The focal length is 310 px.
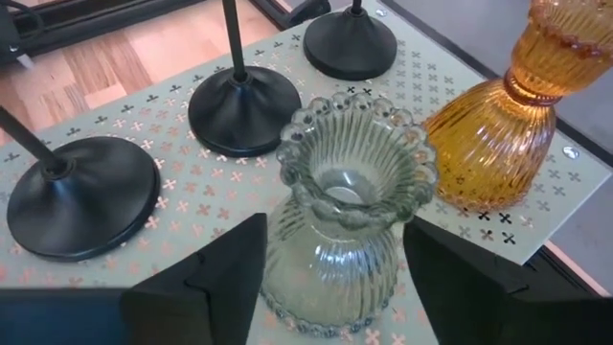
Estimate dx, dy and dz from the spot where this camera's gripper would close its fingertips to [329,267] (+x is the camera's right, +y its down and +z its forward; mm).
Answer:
(-2, 16, 7)

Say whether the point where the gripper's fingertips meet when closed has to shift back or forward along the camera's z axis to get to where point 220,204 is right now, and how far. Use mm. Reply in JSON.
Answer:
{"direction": "forward", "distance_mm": 53}

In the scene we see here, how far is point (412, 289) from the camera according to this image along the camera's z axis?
5.65 inches

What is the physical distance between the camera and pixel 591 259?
114.7 cm

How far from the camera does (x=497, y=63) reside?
5.802 ft

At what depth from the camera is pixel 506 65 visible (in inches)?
69.20

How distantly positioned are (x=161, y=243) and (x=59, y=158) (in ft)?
0.187

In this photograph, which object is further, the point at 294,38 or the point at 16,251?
the point at 294,38

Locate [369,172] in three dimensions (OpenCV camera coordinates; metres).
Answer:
(0.021, -0.001, 0.106)

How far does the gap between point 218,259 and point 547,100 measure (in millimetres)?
139

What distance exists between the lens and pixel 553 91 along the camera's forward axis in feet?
0.388

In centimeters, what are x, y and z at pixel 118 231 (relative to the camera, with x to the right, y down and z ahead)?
(-8.8, 2.6, 14.6)

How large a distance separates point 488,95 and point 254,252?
128 mm

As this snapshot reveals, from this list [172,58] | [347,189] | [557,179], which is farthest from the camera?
[172,58]

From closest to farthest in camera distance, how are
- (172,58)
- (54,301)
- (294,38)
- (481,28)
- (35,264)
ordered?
1. (54,301)
2. (35,264)
3. (294,38)
4. (172,58)
5. (481,28)

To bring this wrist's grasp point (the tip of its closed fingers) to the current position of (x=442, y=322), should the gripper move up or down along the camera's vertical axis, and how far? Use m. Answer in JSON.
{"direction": "down", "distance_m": 0.020}

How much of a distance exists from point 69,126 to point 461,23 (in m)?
2.282

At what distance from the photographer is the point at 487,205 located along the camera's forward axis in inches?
6.44

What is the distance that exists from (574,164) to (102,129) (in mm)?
280

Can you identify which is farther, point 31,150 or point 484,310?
point 31,150

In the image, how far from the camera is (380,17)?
25.0cm

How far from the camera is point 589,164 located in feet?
0.603

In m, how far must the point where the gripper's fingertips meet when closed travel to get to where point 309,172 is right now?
0.028

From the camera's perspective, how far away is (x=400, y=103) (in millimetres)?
201

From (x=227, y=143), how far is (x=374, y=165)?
9.4 cm

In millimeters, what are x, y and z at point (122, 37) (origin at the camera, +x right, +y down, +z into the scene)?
(-256, -190, 430)
